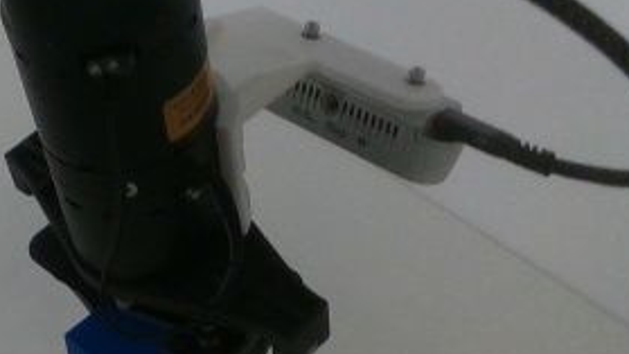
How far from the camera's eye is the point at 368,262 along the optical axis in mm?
686

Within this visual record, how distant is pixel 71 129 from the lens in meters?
0.266

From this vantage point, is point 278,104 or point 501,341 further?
point 501,341

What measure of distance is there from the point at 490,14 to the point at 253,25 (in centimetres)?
35.4

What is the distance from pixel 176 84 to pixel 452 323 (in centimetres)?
43.2

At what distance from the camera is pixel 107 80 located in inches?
9.89

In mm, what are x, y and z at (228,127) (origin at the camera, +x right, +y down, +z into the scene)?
(-24, -14, 286)

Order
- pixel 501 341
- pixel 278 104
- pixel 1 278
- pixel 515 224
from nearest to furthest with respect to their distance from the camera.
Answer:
pixel 278 104, pixel 1 278, pixel 501 341, pixel 515 224

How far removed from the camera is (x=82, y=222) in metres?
0.300

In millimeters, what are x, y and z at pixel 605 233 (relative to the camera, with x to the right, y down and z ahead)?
(179, 36, 678)

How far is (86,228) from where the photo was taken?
0.987 ft

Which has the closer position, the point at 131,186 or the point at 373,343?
the point at 131,186

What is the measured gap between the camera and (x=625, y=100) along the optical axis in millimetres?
642

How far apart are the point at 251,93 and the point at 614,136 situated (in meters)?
0.405

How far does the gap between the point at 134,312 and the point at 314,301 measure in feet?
0.218

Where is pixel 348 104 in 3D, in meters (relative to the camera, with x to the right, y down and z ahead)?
(0.011, -0.023, 0.337)

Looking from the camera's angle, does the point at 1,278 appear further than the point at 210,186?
Yes

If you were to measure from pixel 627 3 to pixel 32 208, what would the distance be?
14.78 inches

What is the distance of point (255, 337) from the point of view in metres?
0.342

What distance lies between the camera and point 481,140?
337 millimetres

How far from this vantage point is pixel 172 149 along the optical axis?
0.275 meters

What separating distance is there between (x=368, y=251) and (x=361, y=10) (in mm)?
167

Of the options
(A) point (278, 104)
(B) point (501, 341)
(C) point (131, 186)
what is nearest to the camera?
(C) point (131, 186)
